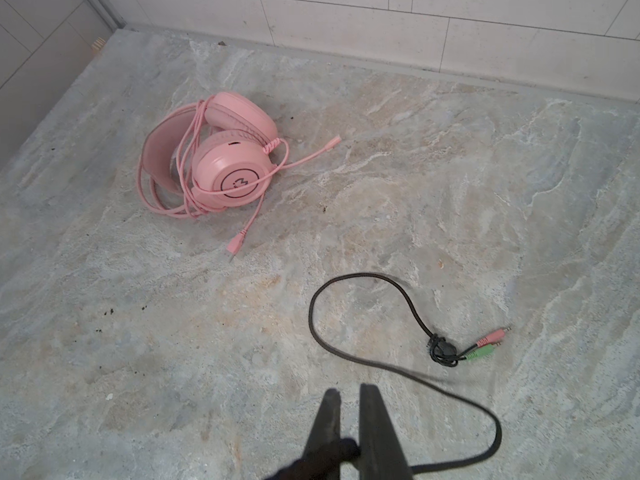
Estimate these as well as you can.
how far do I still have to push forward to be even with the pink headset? 31 centimetres
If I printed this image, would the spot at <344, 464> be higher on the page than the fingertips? no
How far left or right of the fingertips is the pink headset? 15 centimetres left
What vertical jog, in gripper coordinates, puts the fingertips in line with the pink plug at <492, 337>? 17 centimetres down
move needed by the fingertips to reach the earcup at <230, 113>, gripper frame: 15 centimetres left / 4 centimetres up / 36 centimetres forward
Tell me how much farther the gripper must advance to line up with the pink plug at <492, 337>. 20 centimetres
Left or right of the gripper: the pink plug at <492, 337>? right
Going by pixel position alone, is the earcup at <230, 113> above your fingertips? yes
